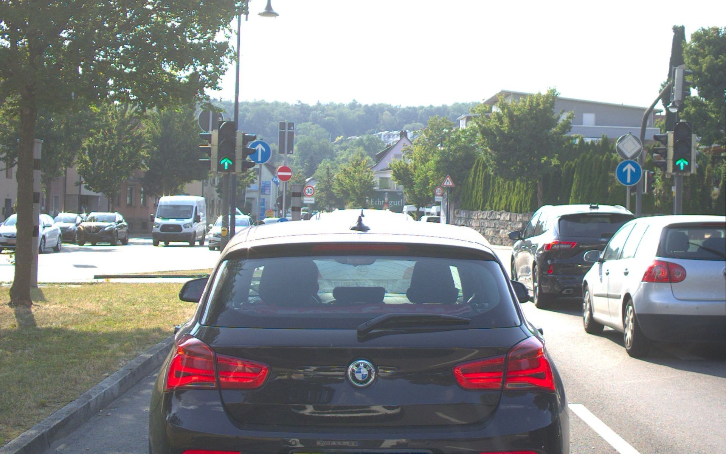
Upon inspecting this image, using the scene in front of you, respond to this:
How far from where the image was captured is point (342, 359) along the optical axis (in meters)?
4.84

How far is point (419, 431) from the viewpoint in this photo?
4856 mm

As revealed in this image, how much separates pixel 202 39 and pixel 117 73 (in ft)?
4.48

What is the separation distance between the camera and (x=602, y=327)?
1567 cm

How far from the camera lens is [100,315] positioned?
55.5ft

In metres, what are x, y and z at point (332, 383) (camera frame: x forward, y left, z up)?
(4.90, 0.10, -0.61)

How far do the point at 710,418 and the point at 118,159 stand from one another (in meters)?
69.1

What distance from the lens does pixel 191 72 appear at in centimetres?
1795

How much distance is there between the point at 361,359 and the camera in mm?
4855

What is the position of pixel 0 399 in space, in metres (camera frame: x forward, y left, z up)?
(9.21, 2.56, -1.25)

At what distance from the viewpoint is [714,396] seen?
1062cm

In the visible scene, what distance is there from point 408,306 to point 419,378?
297 millimetres

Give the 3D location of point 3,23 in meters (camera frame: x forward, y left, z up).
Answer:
(16.46, 4.54, 2.51)

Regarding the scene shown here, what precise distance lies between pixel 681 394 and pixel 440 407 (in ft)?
21.0

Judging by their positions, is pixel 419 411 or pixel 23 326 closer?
pixel 419 411

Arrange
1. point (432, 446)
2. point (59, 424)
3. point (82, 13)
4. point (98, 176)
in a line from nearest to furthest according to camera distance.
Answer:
point (432, 446)
point (59, 424)
point (82, 13)
point (98, 176)

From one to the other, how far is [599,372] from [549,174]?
163 feet

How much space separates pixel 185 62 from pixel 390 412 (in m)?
12.0

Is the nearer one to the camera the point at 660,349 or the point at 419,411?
the point at 419,411

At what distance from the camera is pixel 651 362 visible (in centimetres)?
1316

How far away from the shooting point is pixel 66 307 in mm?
17780

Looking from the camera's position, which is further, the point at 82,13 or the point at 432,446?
the point at 82,13

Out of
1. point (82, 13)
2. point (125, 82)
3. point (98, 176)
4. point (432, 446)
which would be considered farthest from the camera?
point (98, 176)
